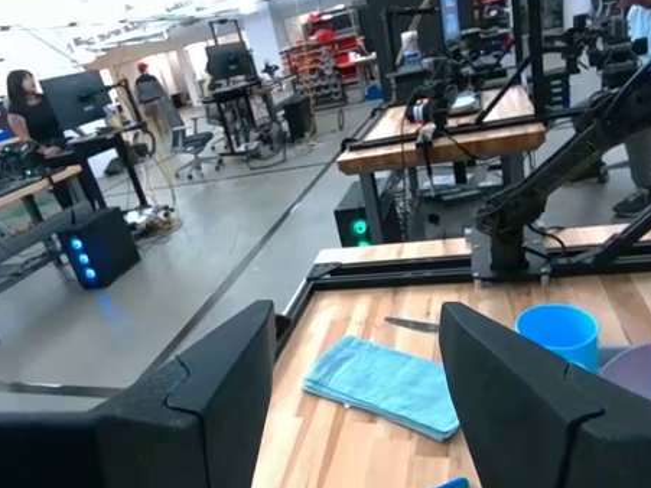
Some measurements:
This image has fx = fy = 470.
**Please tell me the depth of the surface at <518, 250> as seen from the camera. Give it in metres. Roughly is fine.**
0.8 m from the camera.

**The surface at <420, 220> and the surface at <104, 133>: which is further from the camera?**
Farther: the surface at <104, 133>

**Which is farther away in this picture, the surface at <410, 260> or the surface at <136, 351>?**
The surface at <136, 351>.

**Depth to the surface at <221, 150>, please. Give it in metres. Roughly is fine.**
Roughly 6.3 m from the viewpoint.

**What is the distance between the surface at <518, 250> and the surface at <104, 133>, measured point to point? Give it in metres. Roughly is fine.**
Roughly 4.1 m.

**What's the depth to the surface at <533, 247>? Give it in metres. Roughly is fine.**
Looks like 0.8 m.

